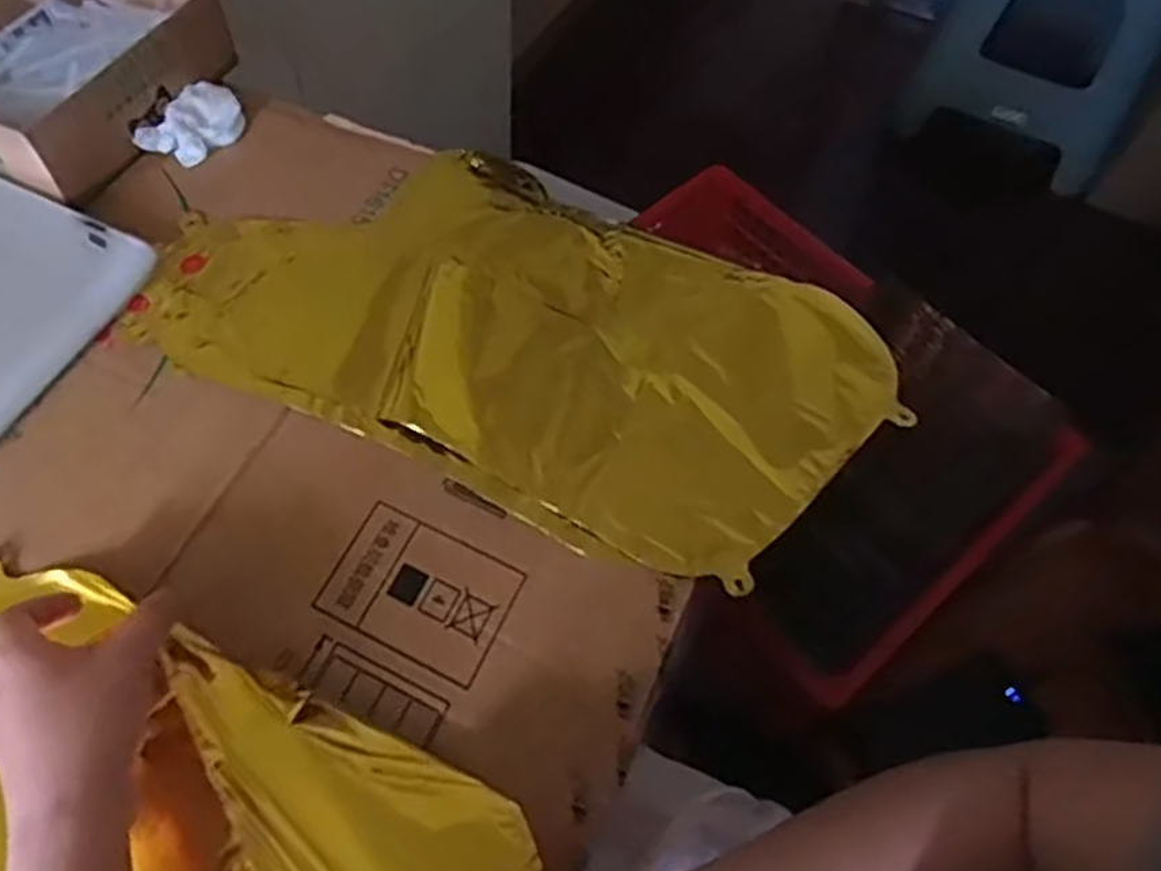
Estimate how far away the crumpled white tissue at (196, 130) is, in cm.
62.5
